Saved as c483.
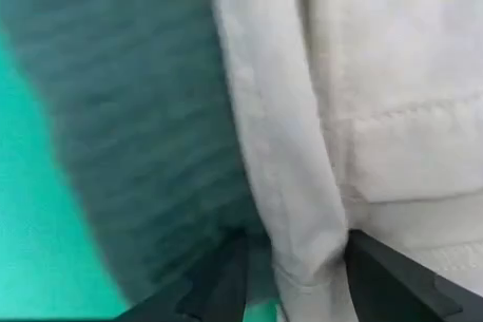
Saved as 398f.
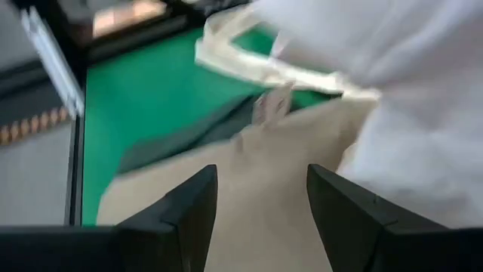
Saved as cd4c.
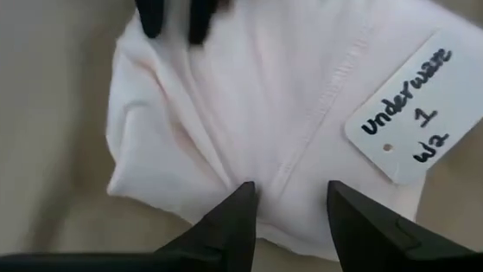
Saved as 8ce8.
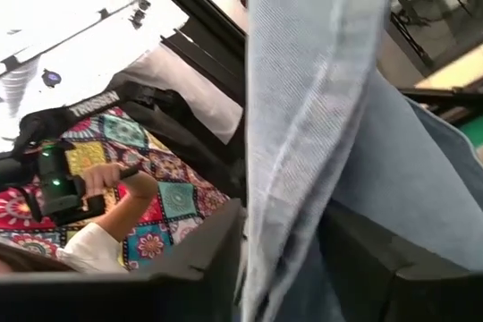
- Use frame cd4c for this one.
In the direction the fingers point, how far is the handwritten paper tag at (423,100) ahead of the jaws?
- around 0.6 cm
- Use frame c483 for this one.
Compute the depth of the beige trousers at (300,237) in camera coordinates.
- around 10.0 cm
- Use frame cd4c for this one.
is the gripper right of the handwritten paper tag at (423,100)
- no
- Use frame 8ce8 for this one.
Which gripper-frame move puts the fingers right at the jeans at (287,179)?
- right 0.0 cm, then up 1.8 cm, then back 1.1 cm
